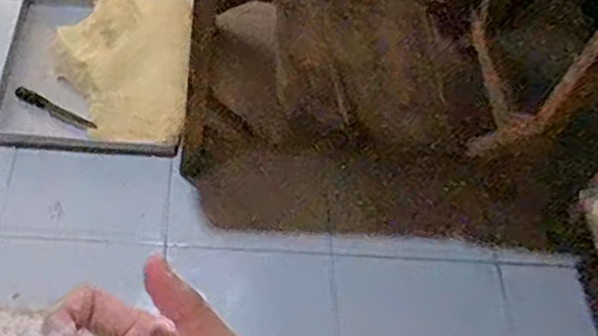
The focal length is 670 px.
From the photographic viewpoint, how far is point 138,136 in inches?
69.34

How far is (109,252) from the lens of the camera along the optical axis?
1.606 m

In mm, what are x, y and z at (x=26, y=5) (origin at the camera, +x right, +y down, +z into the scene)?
(-803, -480, 1868)

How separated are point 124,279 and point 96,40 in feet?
2.313

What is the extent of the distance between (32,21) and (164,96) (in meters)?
0.486

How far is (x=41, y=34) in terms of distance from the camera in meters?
1.864

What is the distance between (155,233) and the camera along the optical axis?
162.5 cm

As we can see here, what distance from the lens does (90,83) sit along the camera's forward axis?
1817 mm

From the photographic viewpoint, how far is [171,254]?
64.42 inches

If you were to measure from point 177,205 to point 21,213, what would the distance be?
0.392 m

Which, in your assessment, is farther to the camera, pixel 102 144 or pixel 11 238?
pixel 102 144

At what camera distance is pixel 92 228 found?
1.617 metres

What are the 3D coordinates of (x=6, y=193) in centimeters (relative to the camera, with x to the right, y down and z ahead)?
(-74.4, 6.6, 161.5)

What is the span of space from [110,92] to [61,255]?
48.4 centimetres

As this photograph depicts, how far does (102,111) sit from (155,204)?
13.19 inches

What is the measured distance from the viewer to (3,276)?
1.551 metres

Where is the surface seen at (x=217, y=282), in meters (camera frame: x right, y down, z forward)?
(-0.206, 0.284, 1.650)

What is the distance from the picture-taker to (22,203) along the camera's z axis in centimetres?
161.5

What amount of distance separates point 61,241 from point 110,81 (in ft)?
1.605
